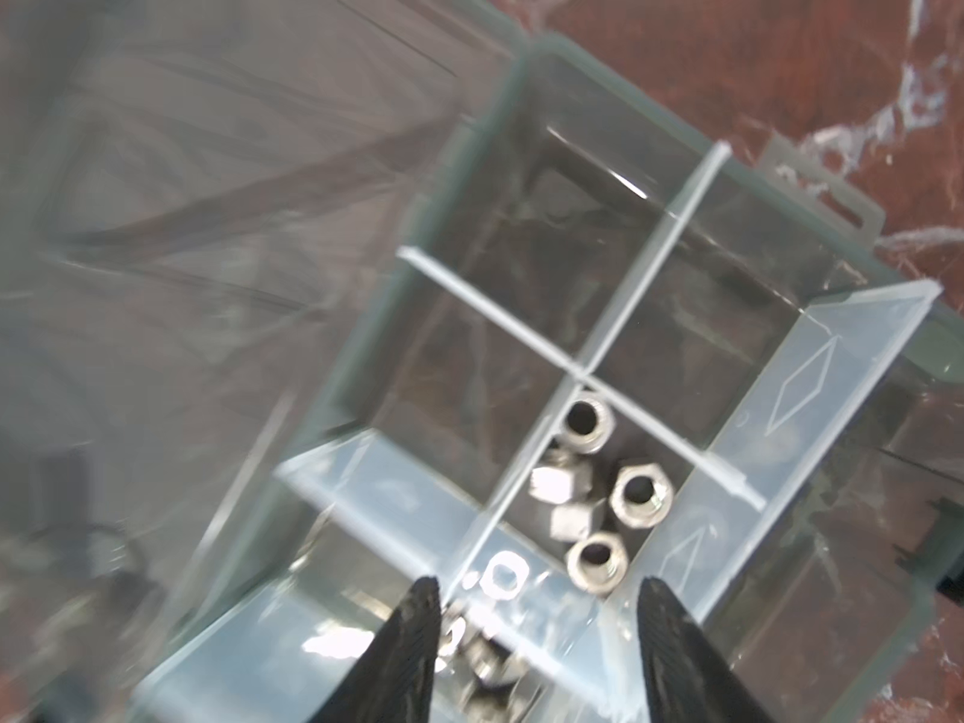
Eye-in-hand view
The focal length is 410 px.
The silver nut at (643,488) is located 9 centimetres from the end effector's fingertips.
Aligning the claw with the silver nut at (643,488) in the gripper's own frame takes 5 centimetres to the right and 3 centimetres down.
